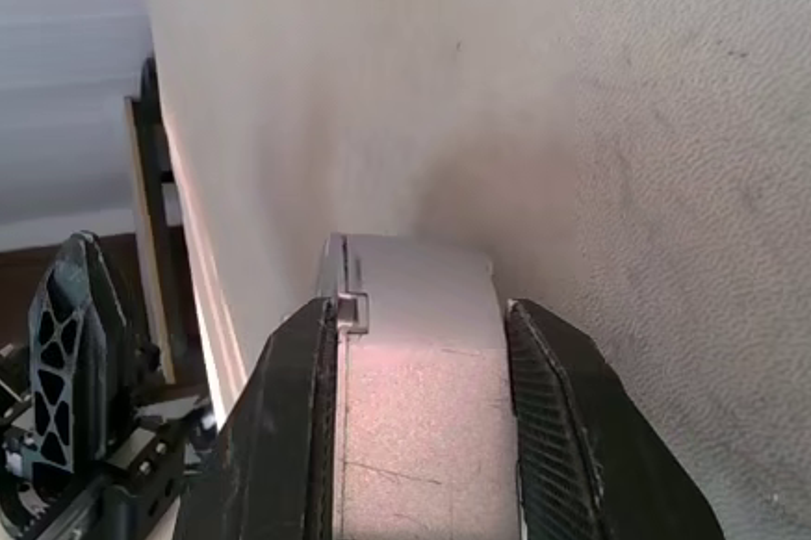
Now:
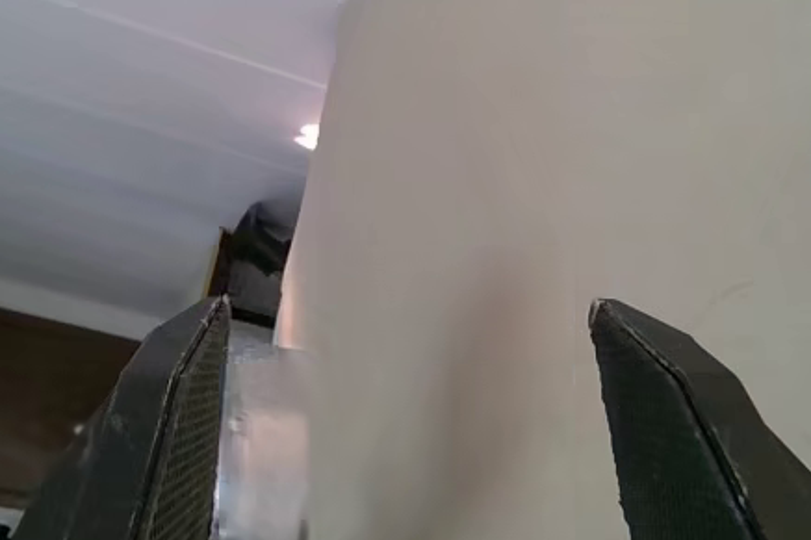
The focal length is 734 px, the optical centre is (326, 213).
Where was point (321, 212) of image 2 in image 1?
[165, 38]
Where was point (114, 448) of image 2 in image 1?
on the gripper
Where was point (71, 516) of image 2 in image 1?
on the gripper
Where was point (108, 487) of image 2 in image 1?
on the gripper
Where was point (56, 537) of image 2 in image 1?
on the gripper
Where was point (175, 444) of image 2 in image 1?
on the gripper
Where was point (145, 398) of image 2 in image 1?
on the gripper
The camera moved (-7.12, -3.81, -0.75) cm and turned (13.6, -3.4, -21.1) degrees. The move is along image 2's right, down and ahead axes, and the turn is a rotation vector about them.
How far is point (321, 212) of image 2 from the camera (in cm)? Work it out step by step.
Same point in image 1: (165, 38)
Lens distortion: small
Without the rotation = (165, 38) rotated by (-13.6, 3.4, 21.1) degrees = (253, 176)
Disparity in x = 253 − 321 = -68 px
Pixels from centre = 253 − 326 = -73 px
Depth = (focal length × move right − pixels from centre × move ahead) ÷ disparity = (734 × (-7.12) − (-73) × (-0.75)) ÷ (-68) = (-5226.08 − 54.75) ÷ (-68) = -5280.83 ÷ (-68) = 77.7 cm
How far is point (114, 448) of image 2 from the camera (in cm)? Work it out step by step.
Same point in image 1: it moves with the camera, so can't triangulate
Estimated depth ≈ 7.4 cm
